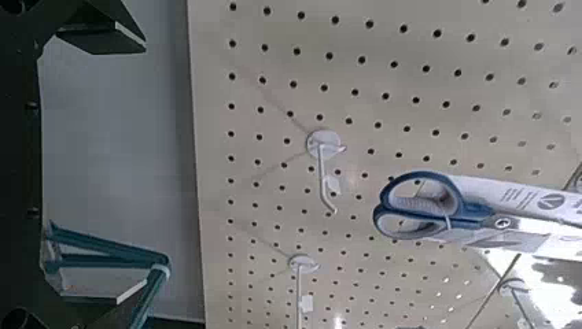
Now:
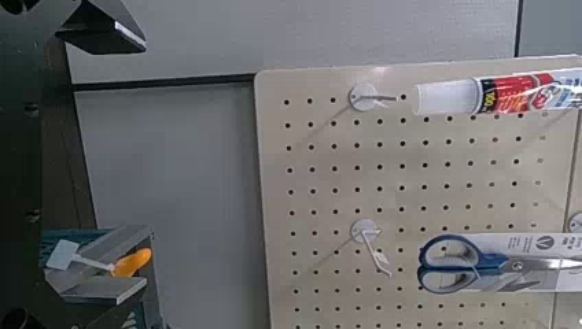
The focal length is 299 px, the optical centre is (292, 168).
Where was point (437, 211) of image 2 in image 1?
[423, 136]
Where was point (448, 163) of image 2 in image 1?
[458, 72]
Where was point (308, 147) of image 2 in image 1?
[262, 10]
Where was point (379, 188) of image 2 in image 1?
[354, 91]
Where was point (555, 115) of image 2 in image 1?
out of view
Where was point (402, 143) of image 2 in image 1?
[403, 28]
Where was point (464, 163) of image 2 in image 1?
[481, 76]
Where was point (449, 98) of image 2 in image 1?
out of view
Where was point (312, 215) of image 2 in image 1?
[258, 114]
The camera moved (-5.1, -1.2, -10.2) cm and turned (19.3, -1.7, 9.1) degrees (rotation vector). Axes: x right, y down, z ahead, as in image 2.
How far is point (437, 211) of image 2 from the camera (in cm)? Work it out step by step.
In image 1: (423, 136)
Lens distortion: small
Without the rotation = (423, 136) rotated by (-19.3, 1.7, -9.1) degrees = (436, 216)
Disparity in y = 216 - 211 = 5 px, too small to triangulate
Depth by eye ≈ 39.0 cm
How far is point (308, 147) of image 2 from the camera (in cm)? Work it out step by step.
In image 1: (262, 10)
Lens distortion: small
Without the rotation = (262, 10) rotated by (-19.3, 1.7, -9.1) degrees = (259, 128)
Disparity in x = 259 - 308 = -49 px
Pixels from centre = 259 - 292 = -33 px
Depth = (focal length · move right - pixels from centre · move ahead) / disparity = (299 · (-5.1) - (-33) · (-10.2)) / (-49) = (-1524.9 - 336.6) / (-49) = -1861.5 / (-49) = 38.0 cm
